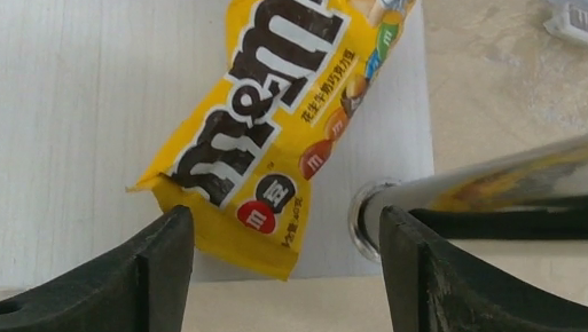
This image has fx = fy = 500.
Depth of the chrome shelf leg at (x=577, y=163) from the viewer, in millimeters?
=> about 94 millimeters
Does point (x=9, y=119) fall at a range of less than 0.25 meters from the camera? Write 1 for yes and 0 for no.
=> 1
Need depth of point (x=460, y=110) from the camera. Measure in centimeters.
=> about 27.7 centimeters
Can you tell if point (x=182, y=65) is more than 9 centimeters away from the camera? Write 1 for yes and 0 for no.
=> 1
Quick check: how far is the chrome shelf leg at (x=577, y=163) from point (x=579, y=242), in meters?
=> about 0.016 meters
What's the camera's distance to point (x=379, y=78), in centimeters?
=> about 19.1 centimeters
